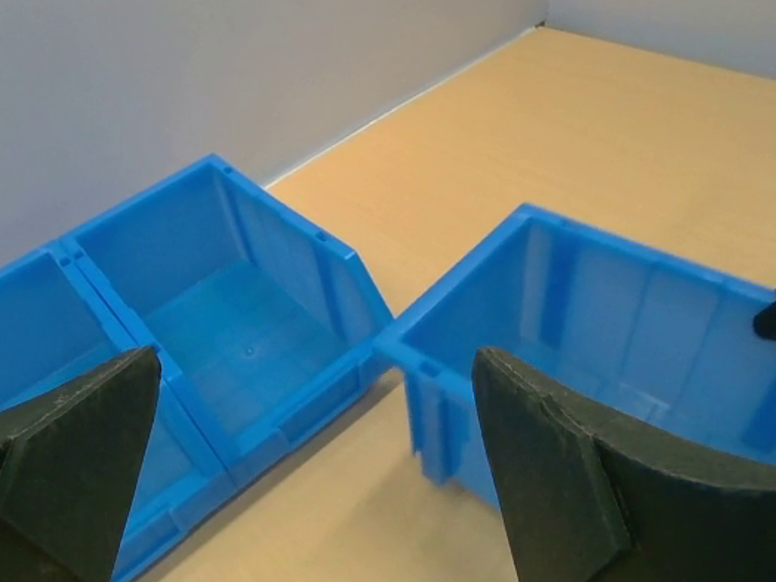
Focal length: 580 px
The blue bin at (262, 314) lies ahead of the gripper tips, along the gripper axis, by 9.2 inches.
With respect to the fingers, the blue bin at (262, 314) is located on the left.
